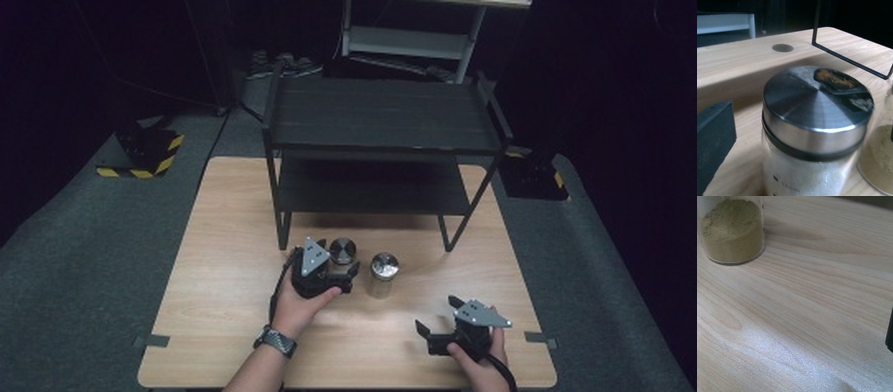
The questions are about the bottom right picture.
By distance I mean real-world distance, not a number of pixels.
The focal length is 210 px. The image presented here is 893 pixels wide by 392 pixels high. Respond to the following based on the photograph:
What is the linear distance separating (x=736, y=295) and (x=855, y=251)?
100 mm

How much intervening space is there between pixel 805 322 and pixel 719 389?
0.185 feet

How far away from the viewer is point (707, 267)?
0.14 meters

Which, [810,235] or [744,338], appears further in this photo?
[810,235]

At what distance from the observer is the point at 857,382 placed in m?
0.10

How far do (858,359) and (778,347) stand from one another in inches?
1.57

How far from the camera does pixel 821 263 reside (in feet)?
0.51

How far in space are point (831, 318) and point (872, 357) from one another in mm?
28

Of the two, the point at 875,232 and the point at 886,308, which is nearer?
the point at 886,308

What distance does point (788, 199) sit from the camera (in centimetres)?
22.8

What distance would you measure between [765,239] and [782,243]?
16mm

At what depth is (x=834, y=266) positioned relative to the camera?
0.15 m

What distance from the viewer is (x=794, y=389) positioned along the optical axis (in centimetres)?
9.4

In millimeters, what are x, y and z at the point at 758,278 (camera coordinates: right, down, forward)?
(-26, -11, 140)

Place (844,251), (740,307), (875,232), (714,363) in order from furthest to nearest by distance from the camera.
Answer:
(875,232) → (844,251) → (740,307) → (714,363)

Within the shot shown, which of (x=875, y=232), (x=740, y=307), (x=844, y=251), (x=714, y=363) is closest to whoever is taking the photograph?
(x=714, y=363)

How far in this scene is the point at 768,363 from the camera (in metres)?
0.10

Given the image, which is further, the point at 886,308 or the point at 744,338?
the point at 886,308

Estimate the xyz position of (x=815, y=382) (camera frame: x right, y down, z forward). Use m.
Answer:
(0.009, 0.041, 0.097)

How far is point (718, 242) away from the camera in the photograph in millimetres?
135

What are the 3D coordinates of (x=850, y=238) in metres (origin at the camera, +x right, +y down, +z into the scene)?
(0.047, -0.048, 0.182)

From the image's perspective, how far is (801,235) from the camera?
0.589 feet

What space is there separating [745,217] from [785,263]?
0.04 meters
